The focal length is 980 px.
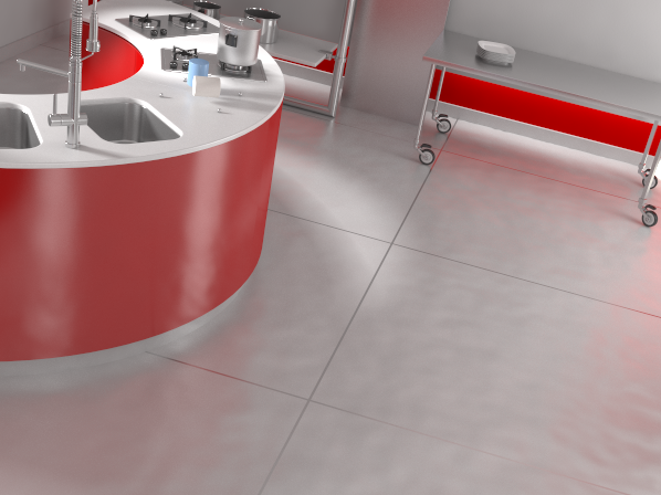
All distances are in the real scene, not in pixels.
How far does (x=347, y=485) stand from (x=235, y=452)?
42cm

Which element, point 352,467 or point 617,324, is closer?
point 352,467

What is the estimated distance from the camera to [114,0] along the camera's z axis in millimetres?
5043

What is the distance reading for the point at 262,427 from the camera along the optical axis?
11.9 ft

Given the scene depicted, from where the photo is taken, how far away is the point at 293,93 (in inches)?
273

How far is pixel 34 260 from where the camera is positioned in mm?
3433

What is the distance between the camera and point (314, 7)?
22.0 feet

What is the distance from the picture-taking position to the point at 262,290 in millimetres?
4505

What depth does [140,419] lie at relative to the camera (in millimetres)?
3570

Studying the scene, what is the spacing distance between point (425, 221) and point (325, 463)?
7.23 feet

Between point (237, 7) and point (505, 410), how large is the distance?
394 centimetres

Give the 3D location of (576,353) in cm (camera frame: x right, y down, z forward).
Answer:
(113, 49, 445)

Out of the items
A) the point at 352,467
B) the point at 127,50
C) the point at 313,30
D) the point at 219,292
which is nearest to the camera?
the point at 352,467

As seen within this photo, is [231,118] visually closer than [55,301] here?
No

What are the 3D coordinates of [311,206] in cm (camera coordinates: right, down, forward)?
(-10, -22, 537)

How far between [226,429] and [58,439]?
585 millimetres

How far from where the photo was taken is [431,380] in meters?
4.07

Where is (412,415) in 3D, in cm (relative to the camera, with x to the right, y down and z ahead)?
(32, 67, 384)

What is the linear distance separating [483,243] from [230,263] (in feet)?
5.68

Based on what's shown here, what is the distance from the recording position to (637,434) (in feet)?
13.0

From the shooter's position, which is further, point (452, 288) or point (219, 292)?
point (452, 288)

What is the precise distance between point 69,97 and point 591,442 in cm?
236

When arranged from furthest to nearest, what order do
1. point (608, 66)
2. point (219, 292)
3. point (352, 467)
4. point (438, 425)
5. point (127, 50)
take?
point (608, 66) → point (127, 50) → point (219, 292) → point (438, 425) → point (352, 467)
